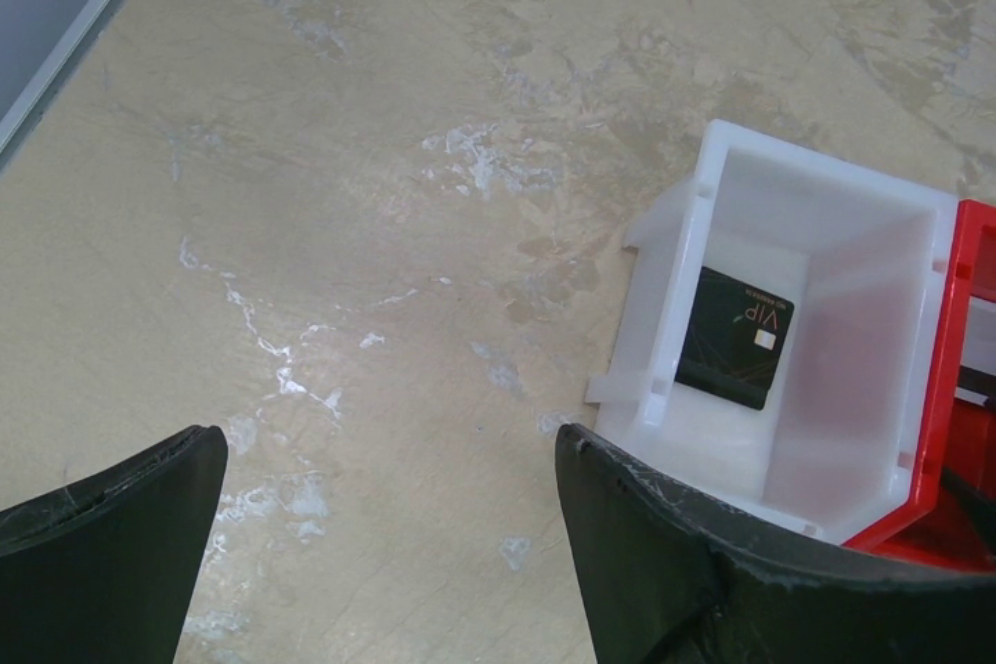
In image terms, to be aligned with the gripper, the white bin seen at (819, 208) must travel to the left.
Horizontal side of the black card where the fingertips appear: left
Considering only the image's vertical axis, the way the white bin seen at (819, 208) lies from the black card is up.
